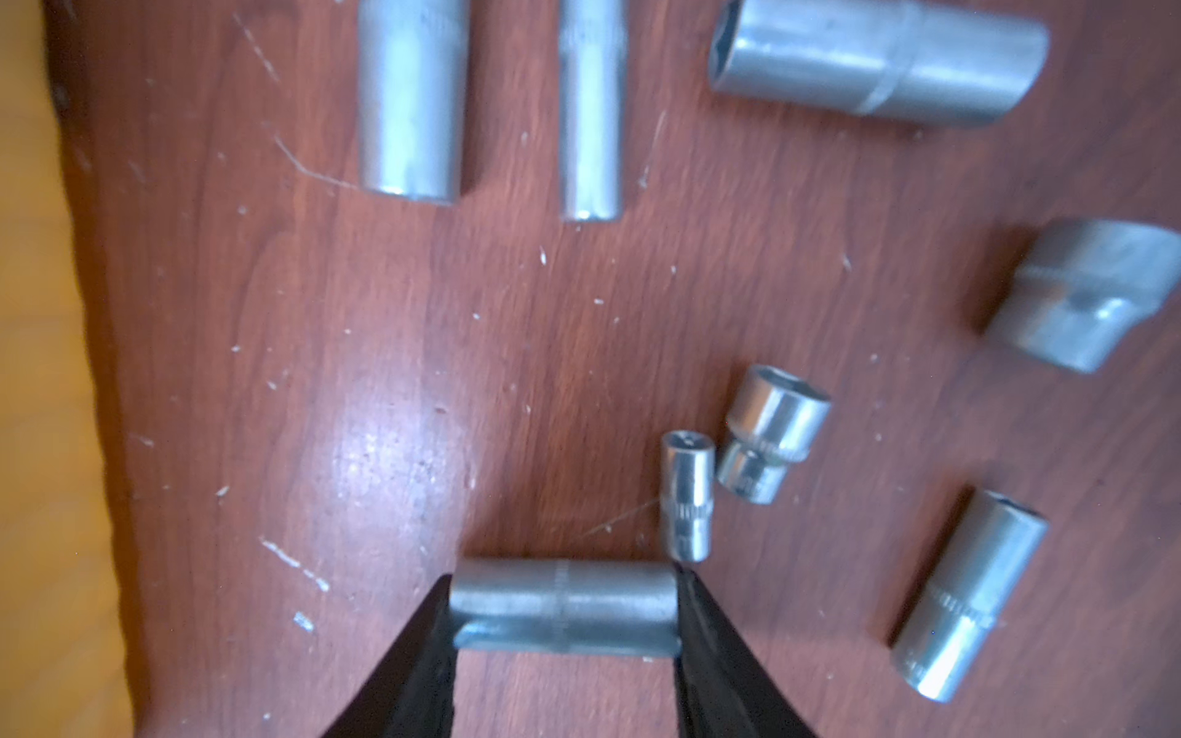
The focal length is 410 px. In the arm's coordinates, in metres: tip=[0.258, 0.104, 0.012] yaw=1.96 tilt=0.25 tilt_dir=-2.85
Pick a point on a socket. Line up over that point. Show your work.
Socket: pixel (561, 607)
Going straight down, the gripper lands at: (577, 600)
Gap right in the image ≈ -0.003 m
Gap up in the image ≈ 0.008 m
Image right, in the arm's axes = (cos(yaw), sin(yaw)) = (cos(1.96), sin(1.96)) = (-0.379, 0.925)
Image up, in the arm's axes = (-sin(yaw), cos(yaw)) = (-0.925, -0.379)
Move = gap right × image right + gap up × image up = -0.003 × (-0.379, 0.925) + 0.008 × (-0.925, -0.379) = (-0.006, -0.006) m
New position = tip + move = (0.258, 0.104) + (-0.006, -0.006) = (0.252, 0.098) m
Length of the move = √((-0.006)² + (-0.006)²) = 0.008 m
Lined up already (within 0.02 m)? 0.008 < 0.02, so yes
